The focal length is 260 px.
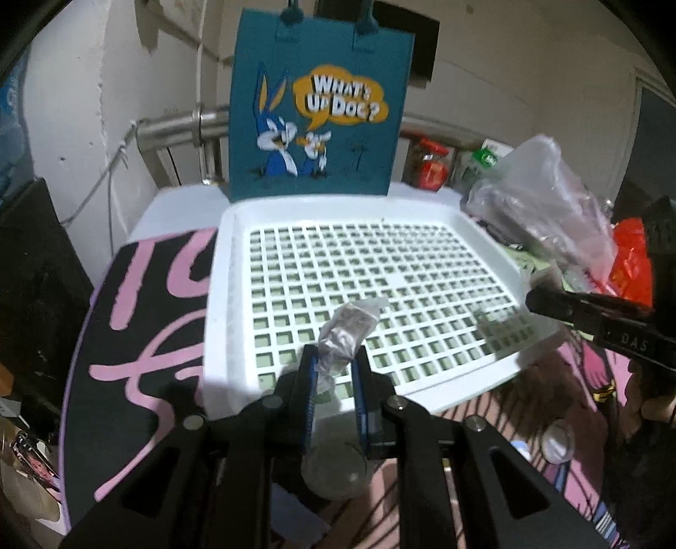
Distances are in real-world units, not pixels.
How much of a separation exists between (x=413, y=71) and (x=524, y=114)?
4.085ft

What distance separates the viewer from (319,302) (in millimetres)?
207

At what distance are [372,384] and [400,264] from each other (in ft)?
0.62

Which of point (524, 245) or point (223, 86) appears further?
point (223, 86)

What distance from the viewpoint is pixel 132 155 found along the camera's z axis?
0.915 ft

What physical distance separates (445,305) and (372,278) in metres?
0.07

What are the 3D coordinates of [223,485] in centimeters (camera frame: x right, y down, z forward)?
(-2.6, 4.7, 4.3)

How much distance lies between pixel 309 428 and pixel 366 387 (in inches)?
0.99

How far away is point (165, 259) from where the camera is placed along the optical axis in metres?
0.23

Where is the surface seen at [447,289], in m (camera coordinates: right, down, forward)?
(0.110, 0.004, 0.238)

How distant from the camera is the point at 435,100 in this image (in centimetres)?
131.2

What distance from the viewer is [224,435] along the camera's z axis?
6.6cm

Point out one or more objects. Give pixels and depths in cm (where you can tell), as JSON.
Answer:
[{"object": "teal felt bag", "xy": [317, 106], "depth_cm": 30.4}, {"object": "small clear plastic packet", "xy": [347, 334]}, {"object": "square grid floor", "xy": [220, 296], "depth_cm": 16.7}]

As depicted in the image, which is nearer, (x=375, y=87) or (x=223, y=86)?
(x=375, y=87)

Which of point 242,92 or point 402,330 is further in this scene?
point 242,92

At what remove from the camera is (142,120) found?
28.2cm

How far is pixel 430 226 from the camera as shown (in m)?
0.33

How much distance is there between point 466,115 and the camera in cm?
141.3
